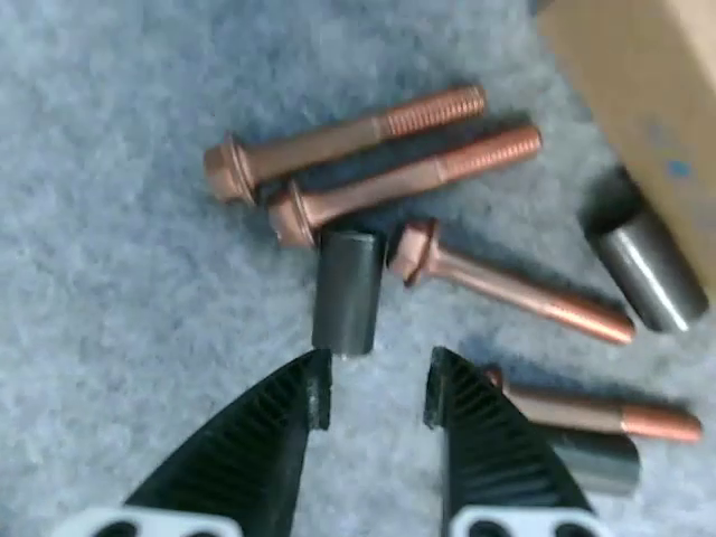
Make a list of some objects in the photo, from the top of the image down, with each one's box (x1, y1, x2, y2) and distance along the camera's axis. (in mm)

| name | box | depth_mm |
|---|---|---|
| brown cardboard box | [535, 0, 716, 295] | 102 |
| copper flange bolt | [205, 85, 486, 205] | 128 |
| copper flange bolt | [268, 125, 541, 247] | 131 |
| black metal cylinder | [591, 209, 708, 331] | 132 |
| copper flange bolt | [389, 220, 635, 345] | 134 |
| black metal cylinder | [312, 229, 386, 357] | 134 |
| copper flange bolt | [484, 368, 703, 442] | 148 |
| black metal cylinder | [538, 426, 641, 496] | 147 |

